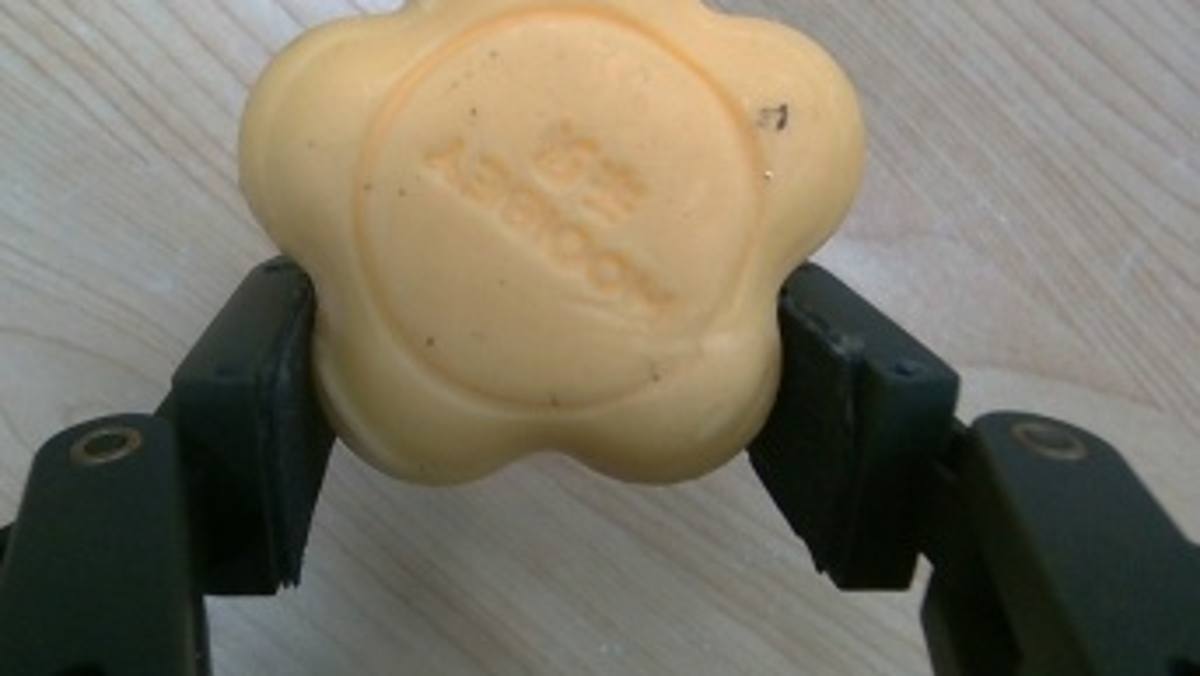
Q: Do you know how wide the orange flower-shaped soap bar is? Reply in plain English.
A: Probably around 6 centimetres.
Q: Find the depth of the orange flower-shaped soap bar. Reply in plain English.
A: Roughly 7 centimetres from the viewpoint.
